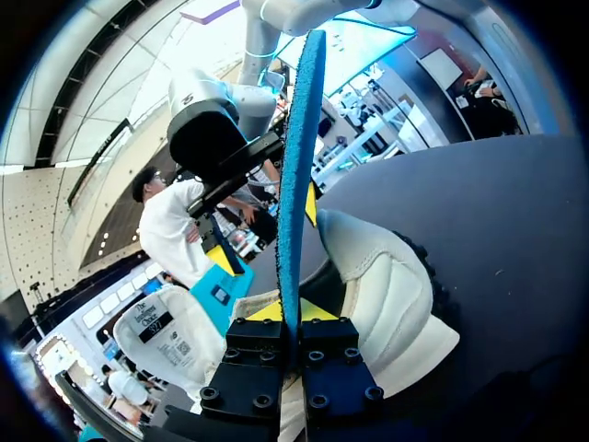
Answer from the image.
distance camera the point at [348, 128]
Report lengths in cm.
432 cm
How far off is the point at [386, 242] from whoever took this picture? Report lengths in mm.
86 mm
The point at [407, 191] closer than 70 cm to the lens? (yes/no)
Yes
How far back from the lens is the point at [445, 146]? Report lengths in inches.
11 in
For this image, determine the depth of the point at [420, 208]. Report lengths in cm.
24 cm
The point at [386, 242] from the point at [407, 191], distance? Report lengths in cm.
29 cm
